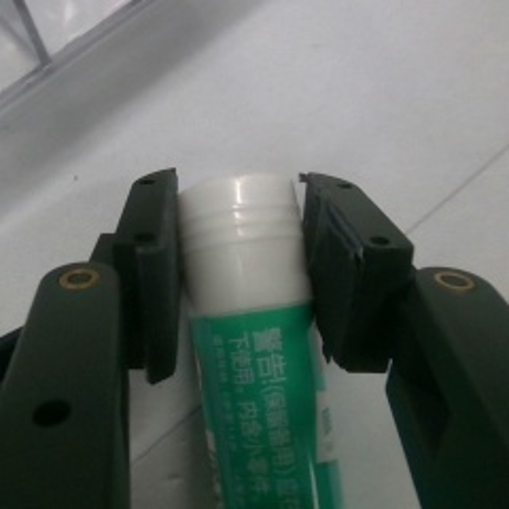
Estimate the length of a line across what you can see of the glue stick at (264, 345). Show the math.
Real size ≈ 2.3 cm
Edges: (195, 356), (312, 338)
Apparent size = √((312 − 195)² + (356 − 338)²) = 118 px
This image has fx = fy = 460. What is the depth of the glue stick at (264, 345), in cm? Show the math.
Depth = focal length × real size / apparent size = 460 × 2.3 / 118 = 9.0 cm
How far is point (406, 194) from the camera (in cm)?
12.2
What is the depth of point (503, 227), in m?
0.123
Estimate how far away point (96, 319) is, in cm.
6.6
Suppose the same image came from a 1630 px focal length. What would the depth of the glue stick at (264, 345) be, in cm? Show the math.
Depth = focal length × real size / apparent size = 1630 × 2.3 / 118 = 31.8 cm
